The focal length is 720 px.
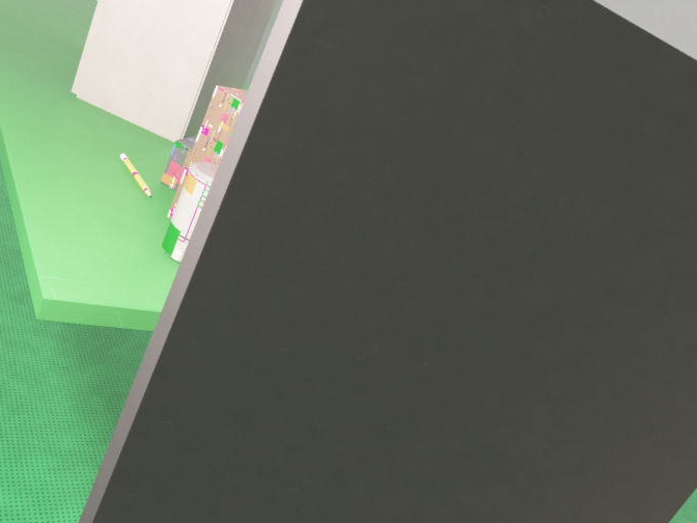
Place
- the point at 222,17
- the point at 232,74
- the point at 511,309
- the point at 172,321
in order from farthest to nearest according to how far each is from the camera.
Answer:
the point at 232,74
the point at 222,17
the point at 511,309
the point at 172,321

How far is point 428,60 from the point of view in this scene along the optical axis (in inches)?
16.41

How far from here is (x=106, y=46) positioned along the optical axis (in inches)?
50.44

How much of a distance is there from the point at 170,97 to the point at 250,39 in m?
0.32

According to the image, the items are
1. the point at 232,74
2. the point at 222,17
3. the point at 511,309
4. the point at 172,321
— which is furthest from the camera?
the point at 232,74

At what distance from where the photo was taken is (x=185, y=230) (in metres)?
0.89

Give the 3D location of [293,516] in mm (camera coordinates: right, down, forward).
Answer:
(-45, 208, 589)

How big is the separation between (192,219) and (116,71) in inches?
21.96

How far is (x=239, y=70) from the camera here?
1.57 m

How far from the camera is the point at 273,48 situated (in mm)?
380

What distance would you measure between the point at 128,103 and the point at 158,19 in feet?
0.53

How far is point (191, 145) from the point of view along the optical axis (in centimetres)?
110.3

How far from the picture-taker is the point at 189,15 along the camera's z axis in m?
1.25

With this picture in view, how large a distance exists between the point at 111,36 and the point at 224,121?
0.47 meters

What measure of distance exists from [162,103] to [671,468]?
3.273 feet

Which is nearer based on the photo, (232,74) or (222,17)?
(222,17)

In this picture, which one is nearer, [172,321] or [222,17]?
[172,321]

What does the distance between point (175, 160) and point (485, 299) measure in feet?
2.26

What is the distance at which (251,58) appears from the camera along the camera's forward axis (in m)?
1.66

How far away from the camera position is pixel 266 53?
1.265 ft

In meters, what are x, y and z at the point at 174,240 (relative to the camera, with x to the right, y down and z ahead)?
(-0.217, -0.027, 0.895)

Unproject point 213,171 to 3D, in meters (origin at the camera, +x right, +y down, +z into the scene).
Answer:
(-0.167, -0.111, 0.887)

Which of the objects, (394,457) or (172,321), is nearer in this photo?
(172,321)
